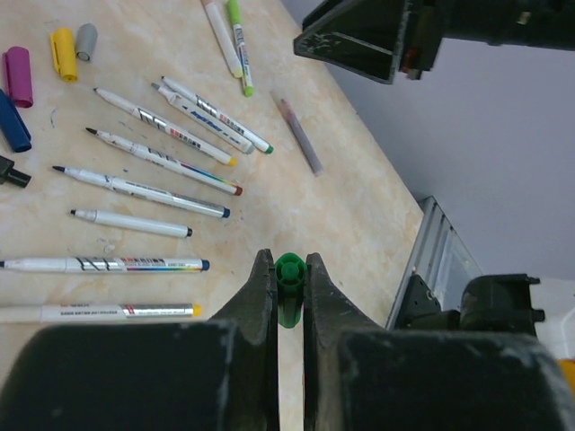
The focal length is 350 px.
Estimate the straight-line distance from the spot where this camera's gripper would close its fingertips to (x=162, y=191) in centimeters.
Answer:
16.7

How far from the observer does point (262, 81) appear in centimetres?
43.3

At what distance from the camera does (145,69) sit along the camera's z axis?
12.46 inches

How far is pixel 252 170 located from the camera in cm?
36.5

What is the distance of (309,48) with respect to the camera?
262 millimetres

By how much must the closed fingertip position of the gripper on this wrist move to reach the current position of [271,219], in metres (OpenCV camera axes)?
(-0.022, -0.016, 0.209)

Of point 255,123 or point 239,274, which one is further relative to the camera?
point 255,123

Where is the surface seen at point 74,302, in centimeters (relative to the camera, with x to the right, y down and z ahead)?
(-13.5, 5.4, 21.6)

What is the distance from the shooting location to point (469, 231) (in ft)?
2.187

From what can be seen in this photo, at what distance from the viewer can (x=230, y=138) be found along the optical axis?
0.349 meters

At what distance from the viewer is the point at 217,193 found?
0.323 m

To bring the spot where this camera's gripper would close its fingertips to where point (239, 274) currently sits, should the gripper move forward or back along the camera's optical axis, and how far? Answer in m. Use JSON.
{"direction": "forward", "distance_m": 0.159}

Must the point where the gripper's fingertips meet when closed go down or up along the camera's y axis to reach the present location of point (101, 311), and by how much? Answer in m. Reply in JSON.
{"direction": "down", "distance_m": 0.040}

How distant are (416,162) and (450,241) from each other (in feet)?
0.517

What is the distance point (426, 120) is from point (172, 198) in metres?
0.477

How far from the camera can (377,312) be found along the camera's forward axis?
426 mm

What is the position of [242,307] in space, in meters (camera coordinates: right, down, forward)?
(-0.013, 0.023, 0.088)

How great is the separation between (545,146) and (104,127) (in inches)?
23.73

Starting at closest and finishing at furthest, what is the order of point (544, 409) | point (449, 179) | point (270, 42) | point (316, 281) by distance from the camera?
point (544, 409)
point (316, 281)
point (270, 42)
point (449, 179)

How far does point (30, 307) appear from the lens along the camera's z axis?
19.7 cm

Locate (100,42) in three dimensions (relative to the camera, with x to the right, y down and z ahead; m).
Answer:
(-0.162, -0.147, 0.293)

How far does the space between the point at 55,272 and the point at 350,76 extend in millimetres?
529

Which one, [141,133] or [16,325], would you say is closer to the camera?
[16,325]

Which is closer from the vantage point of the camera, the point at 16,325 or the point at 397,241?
the point at 16,325

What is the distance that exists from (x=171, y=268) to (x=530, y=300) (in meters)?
0.332

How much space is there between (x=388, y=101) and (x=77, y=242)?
532 mm

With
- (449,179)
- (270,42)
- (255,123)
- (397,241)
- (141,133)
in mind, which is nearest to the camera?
(141,133)
